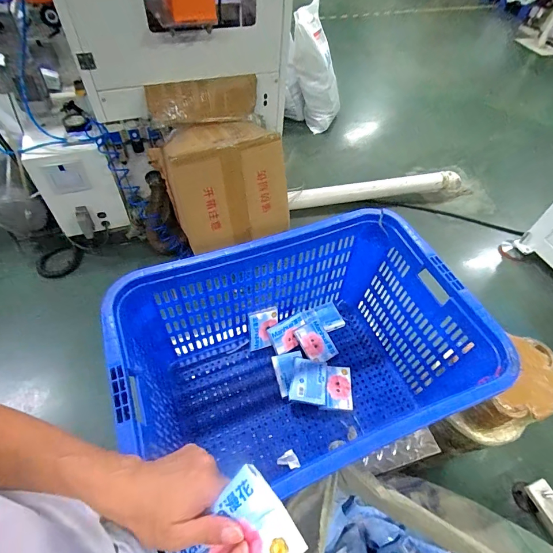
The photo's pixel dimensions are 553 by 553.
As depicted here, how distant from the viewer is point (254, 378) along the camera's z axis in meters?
1.029

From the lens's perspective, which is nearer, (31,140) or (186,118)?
(186,118)

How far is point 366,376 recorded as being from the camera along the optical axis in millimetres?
1068

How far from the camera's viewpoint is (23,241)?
2.276 m

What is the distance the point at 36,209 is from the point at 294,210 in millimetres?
1650

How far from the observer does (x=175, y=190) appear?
176.9 cm

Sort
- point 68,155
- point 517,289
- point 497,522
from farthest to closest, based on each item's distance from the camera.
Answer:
point 517,289 → point 68,155 → point 497,522

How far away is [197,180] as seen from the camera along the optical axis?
5.701 ft

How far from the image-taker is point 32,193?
2.065m

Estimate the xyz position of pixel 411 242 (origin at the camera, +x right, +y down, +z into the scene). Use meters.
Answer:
(0.351, -0.089, 0.903)

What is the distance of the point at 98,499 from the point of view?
33.8 centimetres

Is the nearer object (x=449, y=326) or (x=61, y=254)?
(x=449, y=326)

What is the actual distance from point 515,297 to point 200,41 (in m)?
2.430

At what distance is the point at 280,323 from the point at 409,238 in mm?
450

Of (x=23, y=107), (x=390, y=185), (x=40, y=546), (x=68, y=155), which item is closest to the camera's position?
(x=40, y=546)

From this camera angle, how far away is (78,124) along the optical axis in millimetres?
1930

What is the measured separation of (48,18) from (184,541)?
2.608 metres

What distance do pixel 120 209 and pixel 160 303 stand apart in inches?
61.04

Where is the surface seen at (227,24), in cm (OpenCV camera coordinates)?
(-25.7, -133.3, 183.8)

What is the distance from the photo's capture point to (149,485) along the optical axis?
345 mm

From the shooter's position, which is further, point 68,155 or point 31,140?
point 31,140

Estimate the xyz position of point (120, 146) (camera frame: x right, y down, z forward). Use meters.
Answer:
(-0.861, -0.718, 1.920)

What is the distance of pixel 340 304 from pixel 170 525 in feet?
3.176
